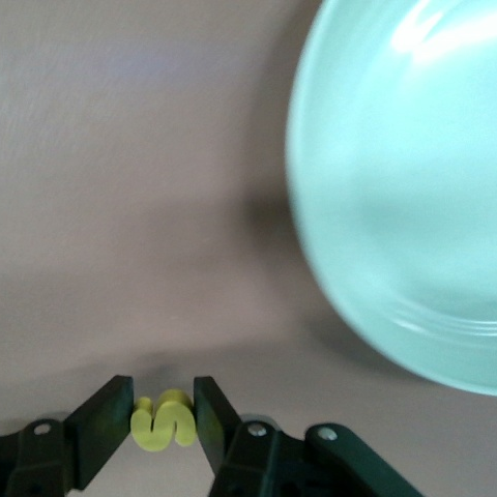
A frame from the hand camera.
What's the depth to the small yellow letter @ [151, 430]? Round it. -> 15 cm
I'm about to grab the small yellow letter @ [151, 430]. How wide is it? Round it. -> 2 cm
